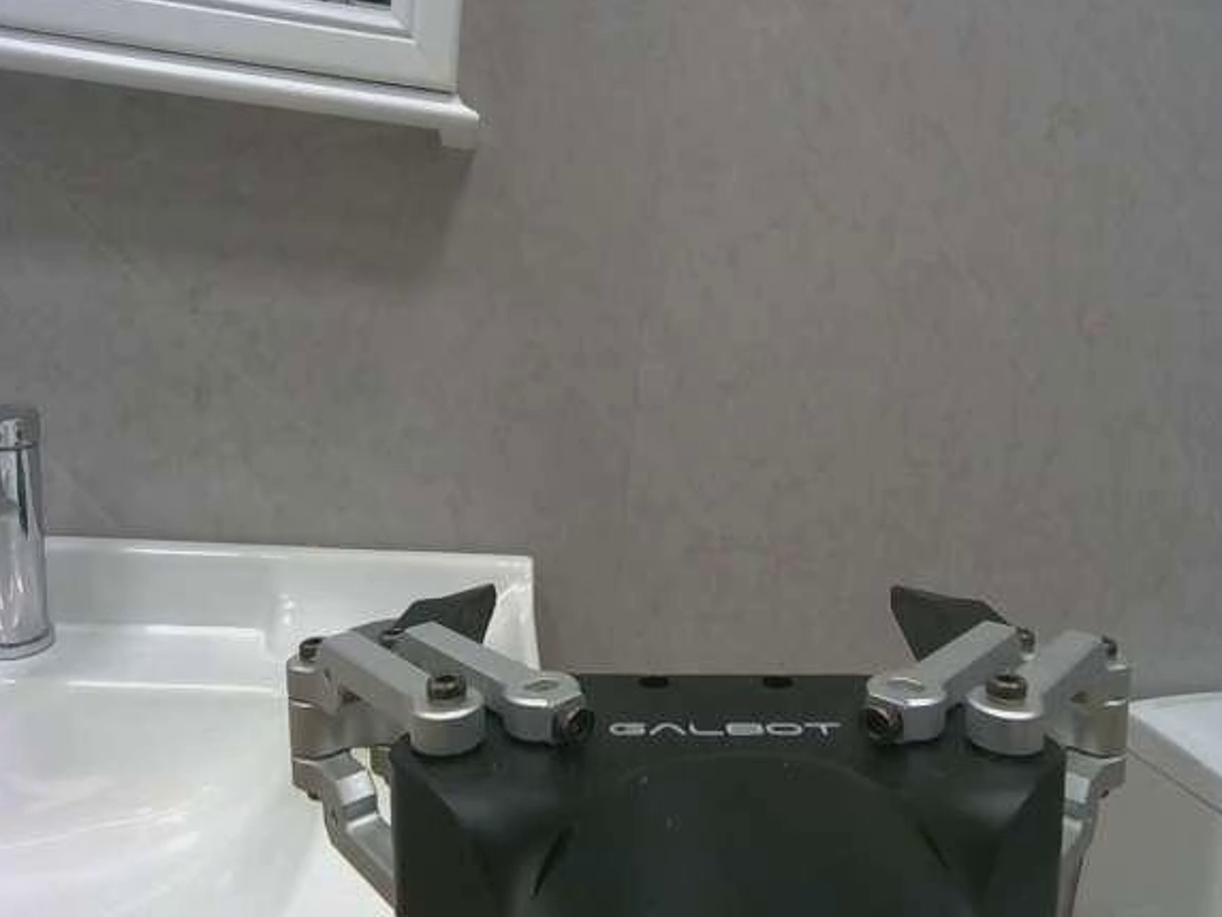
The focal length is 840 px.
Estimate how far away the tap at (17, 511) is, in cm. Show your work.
Real span ≈ 19.5 cm
Edge pixels: (17, 407), (17, 657)
Apparent span = 657 − 407 = 250 px
Distance = focal length × real span / apparent span = 840 × 19.5 / 250 = 65.5 cm
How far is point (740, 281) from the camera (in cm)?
78.8
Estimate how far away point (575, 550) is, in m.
0.80
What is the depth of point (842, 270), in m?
0.81
